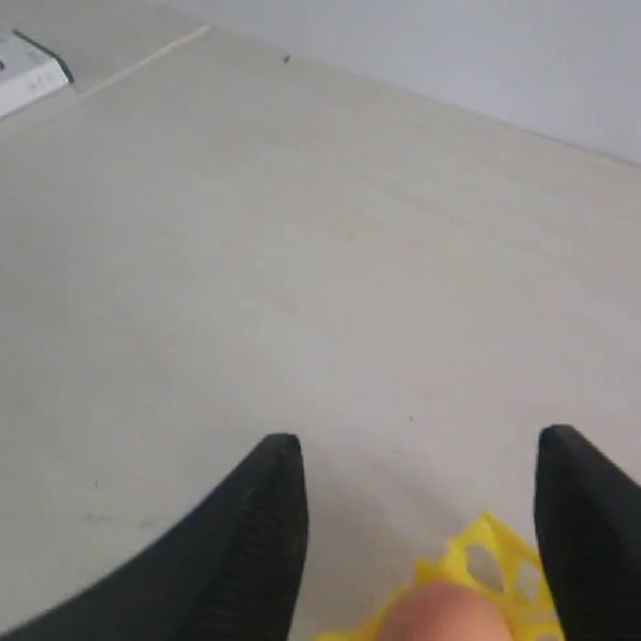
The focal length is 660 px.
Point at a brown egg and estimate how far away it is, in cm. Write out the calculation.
Pixel: (437, 610)
Opposite edges: (387, 611), (500, 611)
Size in pixels = 500 − 387 = 113 px
Physical size ≈ 3.4 cm
Depth = focal length × physical size / size in pixels = 660 × 3.4 / 113 = 19.9 cm
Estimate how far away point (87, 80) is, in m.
0.60
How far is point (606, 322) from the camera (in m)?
0.34
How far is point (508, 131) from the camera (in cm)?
46.5
